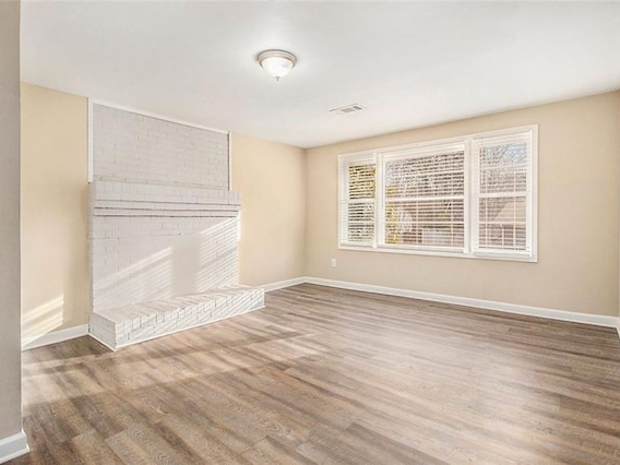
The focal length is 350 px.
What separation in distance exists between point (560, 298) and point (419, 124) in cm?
281

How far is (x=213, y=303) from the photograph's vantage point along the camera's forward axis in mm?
4171

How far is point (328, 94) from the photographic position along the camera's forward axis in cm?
374

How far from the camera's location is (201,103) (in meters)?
4.00

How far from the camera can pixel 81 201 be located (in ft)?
12.3

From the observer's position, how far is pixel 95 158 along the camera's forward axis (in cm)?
388

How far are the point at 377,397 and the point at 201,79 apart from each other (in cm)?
309

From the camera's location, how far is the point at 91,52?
2820 mm

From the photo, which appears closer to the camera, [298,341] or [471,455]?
[471,455]

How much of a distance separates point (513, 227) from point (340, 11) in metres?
3.42

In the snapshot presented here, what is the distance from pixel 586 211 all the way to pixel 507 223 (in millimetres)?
818

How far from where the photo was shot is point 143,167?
4.29 metres

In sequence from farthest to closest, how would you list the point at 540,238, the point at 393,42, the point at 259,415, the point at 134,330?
the point at 540,238, the point at 134,330, the point at 393,42, the point at 259,415

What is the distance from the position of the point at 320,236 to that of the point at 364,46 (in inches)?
159

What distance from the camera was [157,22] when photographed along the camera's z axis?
7.86 ft

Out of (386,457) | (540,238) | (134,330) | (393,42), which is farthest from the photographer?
(540,238)

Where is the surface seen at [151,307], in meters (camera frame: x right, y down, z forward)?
(-1.72, 0.81, 3.89)

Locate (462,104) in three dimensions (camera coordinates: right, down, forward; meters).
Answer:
(1.77, -1.49, 4.04)

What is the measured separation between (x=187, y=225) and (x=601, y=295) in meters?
4.89

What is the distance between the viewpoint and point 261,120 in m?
4.72

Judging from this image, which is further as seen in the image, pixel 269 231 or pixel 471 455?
pixel 269 231

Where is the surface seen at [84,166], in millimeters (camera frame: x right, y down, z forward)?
(-2369, -695, 3783)

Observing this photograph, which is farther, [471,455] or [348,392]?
[348,392]
